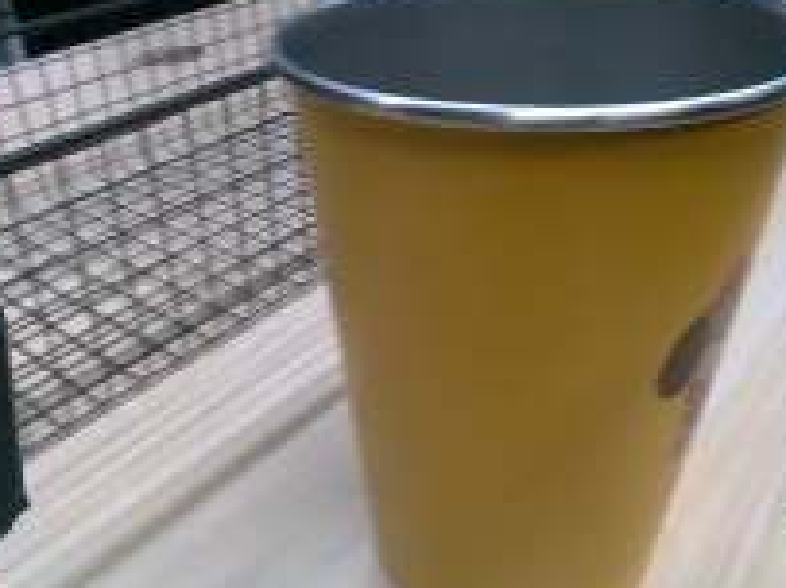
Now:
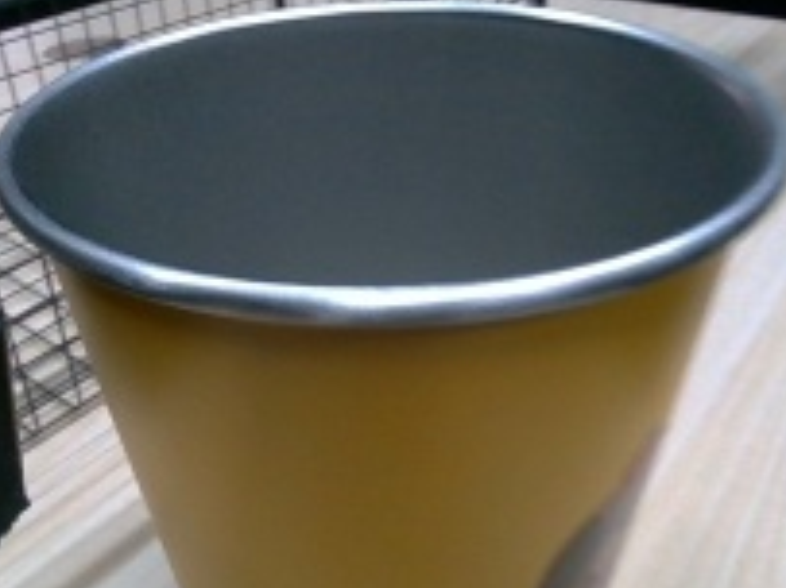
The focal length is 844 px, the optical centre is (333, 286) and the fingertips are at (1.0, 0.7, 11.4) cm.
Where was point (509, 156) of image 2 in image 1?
[596, 89]
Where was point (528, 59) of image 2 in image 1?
[611, 10]
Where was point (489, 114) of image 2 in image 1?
[579, 56]
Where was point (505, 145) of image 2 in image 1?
[593, 80]
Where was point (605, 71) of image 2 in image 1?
[679, 14]
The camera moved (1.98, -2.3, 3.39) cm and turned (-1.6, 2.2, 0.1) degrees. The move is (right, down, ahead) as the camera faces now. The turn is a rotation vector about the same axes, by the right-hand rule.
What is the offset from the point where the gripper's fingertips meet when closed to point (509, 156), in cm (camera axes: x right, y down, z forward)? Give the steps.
Match in image 1: (596, 89)
Lens distortion: small
Without the rotation = (596, 89) rotated by (1.6, -2.2, -0.1) degrees = (562, 66)
Disparity in y = 66 − 156 = -90 px
Pixels from centre = 66 − 286 = -220 px
Depth = (focal length × move down − pixels from centre × move ahead) ÷ disparity = (844 × (-2.3) − (-220) × 3.39) ÷ (-90) = (-1941.2 − (-745.8)) ÷ (-90) = -1195.4 ÷ (-90) = 13.3 cm
Right of the camera = (x − centre x) × depth ÷ focal length = (509 − 333) × 13.3 ÷ 844 = 2.8 cm
Down from the camera = (y − centre y) × depth ÷ focal length = (156 − 286) × 13.3 ÷ 844 = -2.0 cm
Offset = (right, down, depth) − fingertips = (2.8, -2.0, 13.3) − (1.0, 0.7, 11.4) = (1.8, -2.7, 1.9) cm
Between the fingers? no
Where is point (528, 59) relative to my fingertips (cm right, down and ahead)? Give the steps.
Match in image 1: (611, 10)
Lens distortion: small
Without the rotation = (611, 10) rotated by (1.6, -2.2, -0.1) degrees = (577, -13)
Disparity in y = -13 − 59 = -72 px
Pixels from centre = -13 − 286 = -299 px
Depth = (focal length × move down − pixels from centre × move ahead) ÷ disparity = (844 × (-2.3) − (-299) × 3.39) ÷ (-72) = (-1941.2 − (-1013.61)) ÷ (-72) = -927.59 ÷ (-72) = 12.9 cm
Right of the camera = (x − centre x) × depth ÷ focal length = (528 − 333) × 12.9 ÷ 844 = 3.0 cm
Down from the camera = (y − centre y) × depth ÷ focal length = (59 − 286) × 12.9 ÷ 844 = -3.5 cm
Offset = (right, down, depth) − fingertips = (3.0, -3.5, 12.9) − (1.0, 0.7, 11.4) = (2.0, -4.2, 1.5) cm
Between the fingers? no
